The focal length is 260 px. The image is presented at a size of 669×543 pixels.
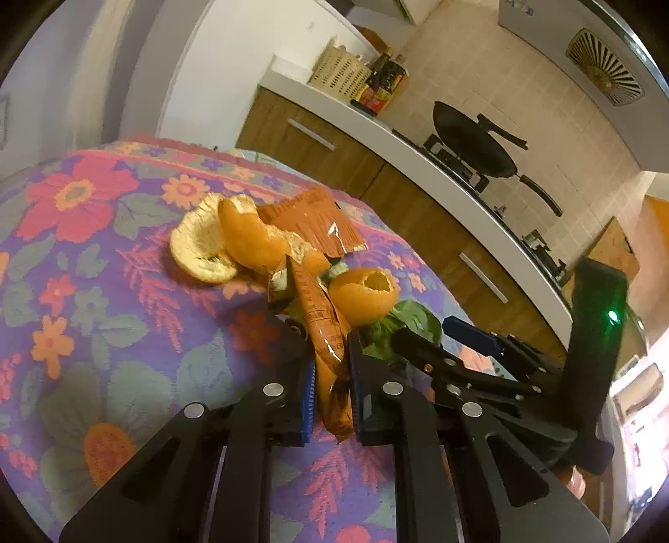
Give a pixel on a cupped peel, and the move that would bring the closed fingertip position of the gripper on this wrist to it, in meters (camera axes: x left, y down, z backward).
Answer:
(364, 293), offset (-0.018, -0.025, -0.027)

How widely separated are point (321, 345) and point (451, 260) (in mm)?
451

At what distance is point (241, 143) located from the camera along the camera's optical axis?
0.62m

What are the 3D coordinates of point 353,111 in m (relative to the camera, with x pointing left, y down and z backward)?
(-0.037, -0.336, -0.444)

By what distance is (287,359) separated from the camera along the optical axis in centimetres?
15.2

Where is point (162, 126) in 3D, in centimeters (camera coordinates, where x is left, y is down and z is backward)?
(36.9, -32.0, -38.5)

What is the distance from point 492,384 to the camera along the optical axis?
0.11m

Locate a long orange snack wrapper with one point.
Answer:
(324,330)

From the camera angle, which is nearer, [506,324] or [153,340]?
[153,340]

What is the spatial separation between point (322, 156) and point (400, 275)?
37.3 centimetres

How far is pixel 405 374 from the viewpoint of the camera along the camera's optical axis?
0.19 metres

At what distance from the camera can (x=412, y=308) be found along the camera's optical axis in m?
0.22

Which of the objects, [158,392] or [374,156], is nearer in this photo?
[158,392]

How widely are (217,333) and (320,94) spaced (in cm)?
53.6

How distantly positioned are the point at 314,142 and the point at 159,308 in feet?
1.68

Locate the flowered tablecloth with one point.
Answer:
(88, 267)

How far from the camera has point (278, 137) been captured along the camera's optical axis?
21.89 inches

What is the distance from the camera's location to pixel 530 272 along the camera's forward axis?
391mm

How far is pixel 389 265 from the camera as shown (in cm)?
29.0

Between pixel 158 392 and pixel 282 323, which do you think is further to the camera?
pixel 282 323
